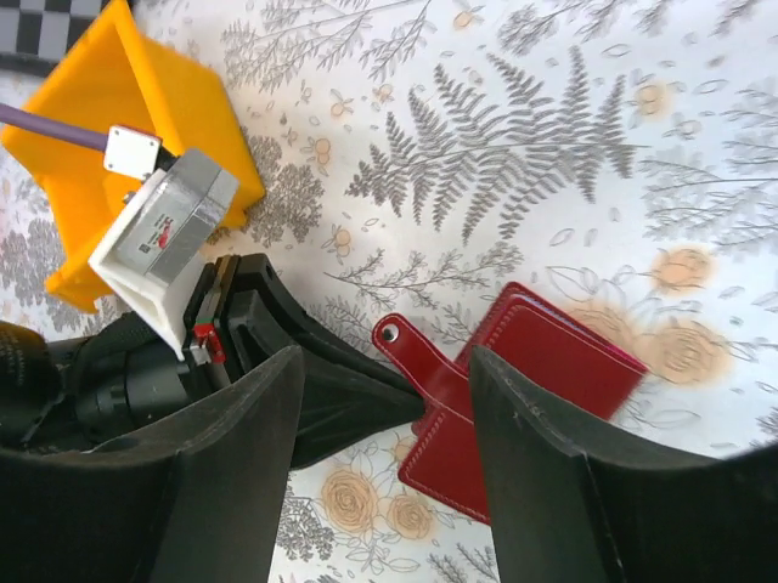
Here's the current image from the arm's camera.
In the wrist camera image, does the card holder at (571, 361) need to be moved right or left to be at the yellow bin at (117, 78)?
Left.
Picture-wise, is the card holder at (571, 361) up or down from the yellow bin at (117, 78)?
Down.
